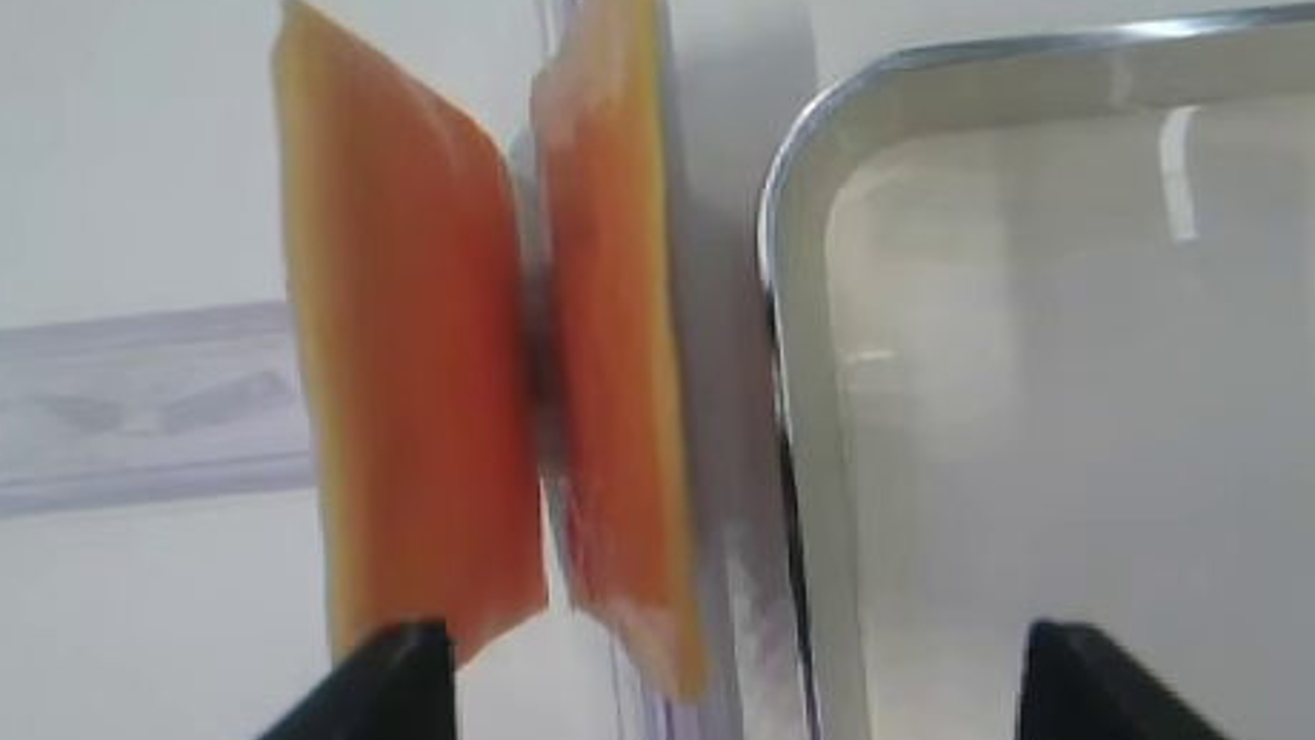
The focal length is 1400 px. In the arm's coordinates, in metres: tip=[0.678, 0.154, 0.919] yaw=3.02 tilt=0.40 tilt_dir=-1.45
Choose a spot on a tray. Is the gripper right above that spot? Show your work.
Tray: pixel (807, 592)
Spot straight below the gripper: (796, 524)
Offset right in the image ≈ 0.003 m
Offset up in the image ≈ -0.013 m
Image right, in the arm's axes = (cos(yaw), sin(yaw)) = (cos(3.02), sin(3.02)) = (-0.993, 0.121)
Image up, in the arm's axes = (-sin(yaw), cos(yaw)) = (-0.121, -0.993)
Move = offset right * image right + offset up * image up = 0.003 * (-0.993, 0.121) + (-0.013) * (-0.121, -0.993) = (-0.001, 0.013) m
New position = tip + move = (0.678, 0.154) + (-0.001, 0.013) = (0.677, 0.167) m
Length of the move = sqrt((-0.001)^2 + 0.013^2) = 0.013 m
Lined up (within 0.02 m)? 0.013 < 0.02, so yes
